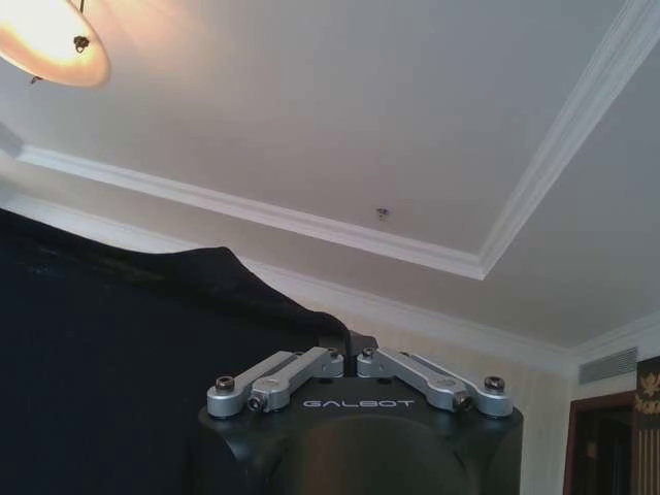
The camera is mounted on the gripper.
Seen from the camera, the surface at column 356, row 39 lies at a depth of 58.2 in.
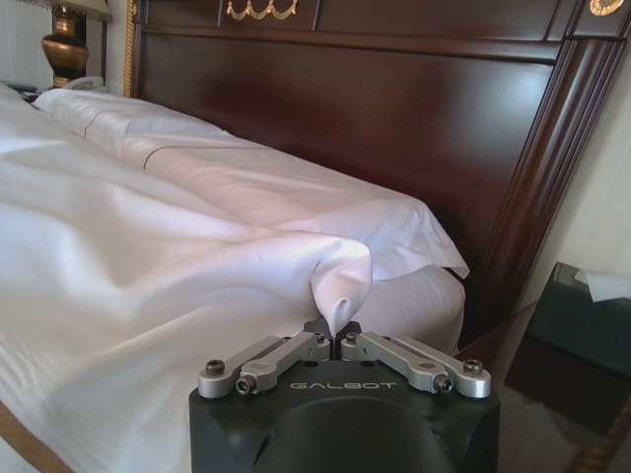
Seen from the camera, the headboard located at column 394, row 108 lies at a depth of 30.3 in.
